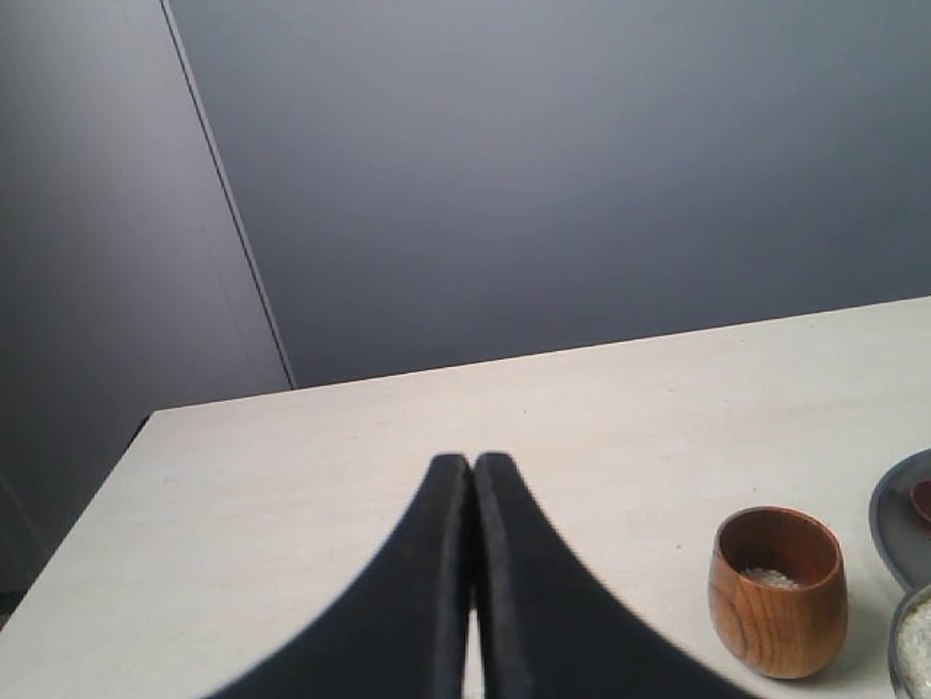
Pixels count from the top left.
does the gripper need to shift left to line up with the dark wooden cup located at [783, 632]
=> no
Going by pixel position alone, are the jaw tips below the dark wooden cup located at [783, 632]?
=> no
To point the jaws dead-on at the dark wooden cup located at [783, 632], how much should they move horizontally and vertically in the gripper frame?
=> 16.9 centimetres to the right, then 22.1 centimetres down
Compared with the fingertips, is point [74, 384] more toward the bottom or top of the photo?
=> top
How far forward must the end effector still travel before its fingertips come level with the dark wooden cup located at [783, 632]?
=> about 20.2 centimetres
